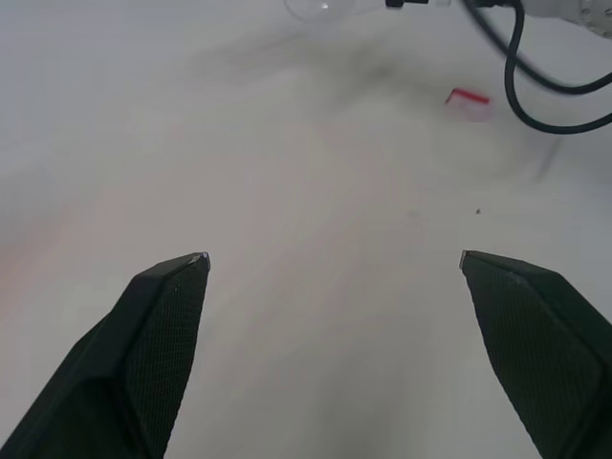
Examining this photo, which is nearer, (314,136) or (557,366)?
(557,366)

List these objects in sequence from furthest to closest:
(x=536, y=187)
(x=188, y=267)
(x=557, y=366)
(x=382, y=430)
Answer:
(x=536, y=187) → (x=382, y=430) → (x=188, y=267) → (x=557, y=366)

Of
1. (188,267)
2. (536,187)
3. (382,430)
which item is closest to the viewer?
(188,267)

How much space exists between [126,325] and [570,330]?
0.075 metres

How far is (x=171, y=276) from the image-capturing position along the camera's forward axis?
0.078 meters

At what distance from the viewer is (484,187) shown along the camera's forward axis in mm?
269

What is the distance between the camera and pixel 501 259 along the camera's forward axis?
0.294 feet

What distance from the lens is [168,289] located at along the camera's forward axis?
7.4cm

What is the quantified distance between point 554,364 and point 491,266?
1.06 inches

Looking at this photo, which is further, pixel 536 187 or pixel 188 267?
pixel 536 187

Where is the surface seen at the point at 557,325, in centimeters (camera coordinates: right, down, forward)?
(4.3, 1.6, 6.5)

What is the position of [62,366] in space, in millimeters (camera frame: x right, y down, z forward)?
(-40, 22, 60)

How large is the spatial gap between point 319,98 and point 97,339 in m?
0.293

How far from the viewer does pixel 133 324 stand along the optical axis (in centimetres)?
6.3

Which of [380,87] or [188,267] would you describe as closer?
[188,267]

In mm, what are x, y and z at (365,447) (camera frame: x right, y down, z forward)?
(17, 67, 116)

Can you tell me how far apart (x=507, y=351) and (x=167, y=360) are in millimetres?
70

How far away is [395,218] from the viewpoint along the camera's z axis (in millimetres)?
237

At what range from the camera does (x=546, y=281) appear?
0.074m

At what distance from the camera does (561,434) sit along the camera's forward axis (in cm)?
6.5

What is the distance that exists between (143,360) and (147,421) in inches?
0.42

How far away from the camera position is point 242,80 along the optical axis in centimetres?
32.5
